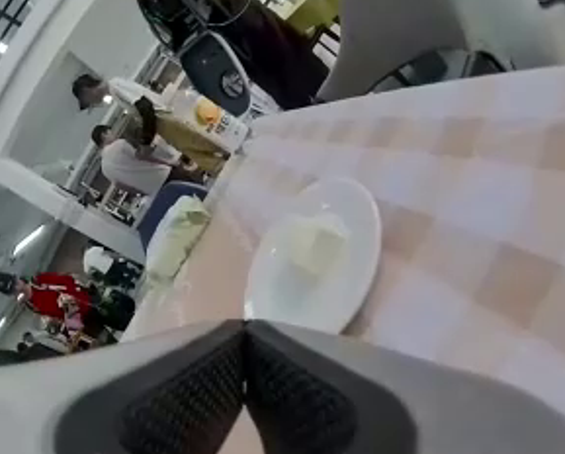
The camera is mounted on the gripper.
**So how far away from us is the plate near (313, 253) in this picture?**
The plate near (313, 253) sits about 25 centimetres away.

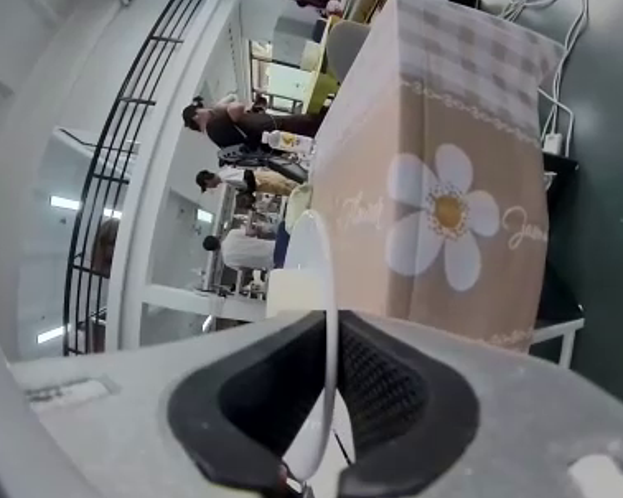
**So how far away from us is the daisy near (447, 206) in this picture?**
The daisy near (447, 206) sits about 26 centimetres away.

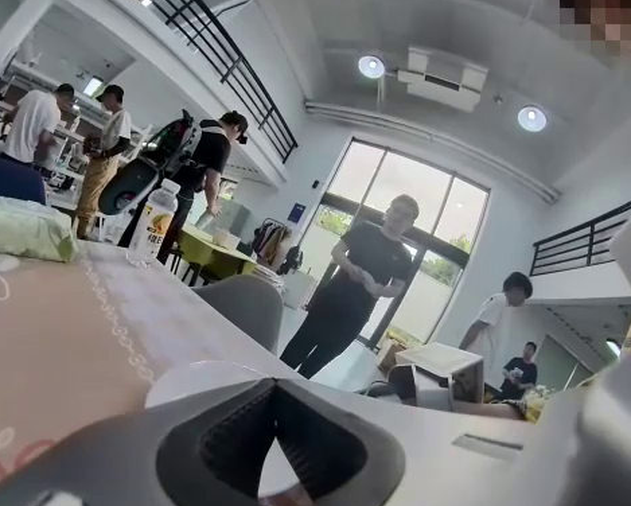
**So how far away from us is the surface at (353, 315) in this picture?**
The surface at (353, 315) sits about 124 centimetres away.

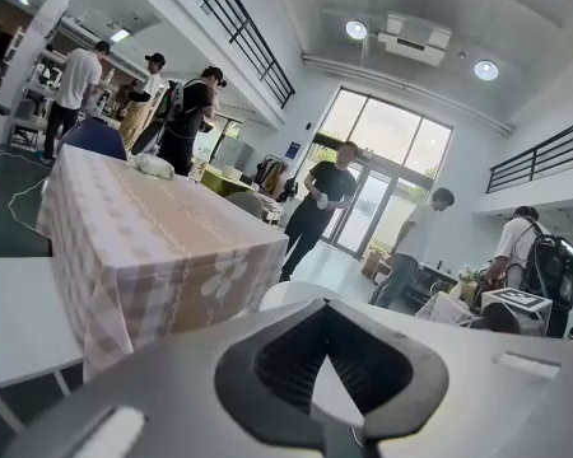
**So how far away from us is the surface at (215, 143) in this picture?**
The surface at (215, 143) sits about 543 centimetres away.

